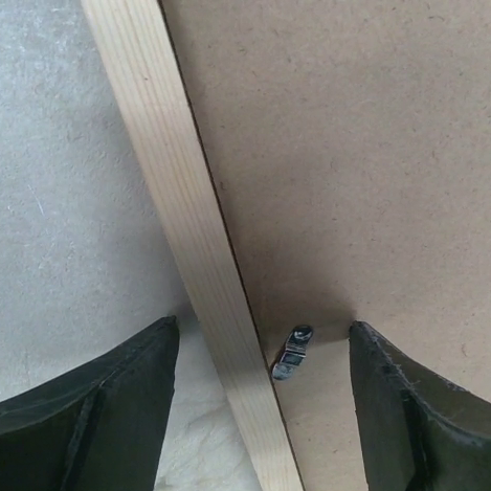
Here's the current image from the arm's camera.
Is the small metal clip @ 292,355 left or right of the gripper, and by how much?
right by 1 centimetre
